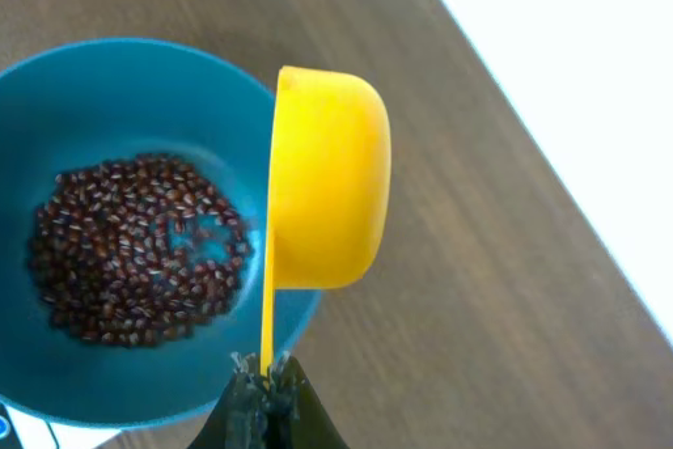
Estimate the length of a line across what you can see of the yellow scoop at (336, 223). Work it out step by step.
Physical size ≈ 2.9 cm
Opposite edges: (267, 219), (382, 227)
Size in pixels = √((382 - 267)² + (227 - 219)²) = 115 px
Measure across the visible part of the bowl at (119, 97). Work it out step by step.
Physical size ≈ 16.1 cm
Opposite edges: (72, 424), (96, 41)
Size in pixels = √((96 - 72)² + (424 - 41)²) = 384 px
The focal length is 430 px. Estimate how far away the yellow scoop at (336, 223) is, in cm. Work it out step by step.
Depth = focal length × physical size / size in pixels = 430 × 2.9 / 115 = 10.8 cm
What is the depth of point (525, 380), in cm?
30.8
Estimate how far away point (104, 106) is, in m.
0.221
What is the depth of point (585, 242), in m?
0.357
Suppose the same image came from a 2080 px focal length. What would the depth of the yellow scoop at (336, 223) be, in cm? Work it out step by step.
Depth = focal length × physical size / size in pixels = 2080 × 2.9 / 115 = 52.5 cm
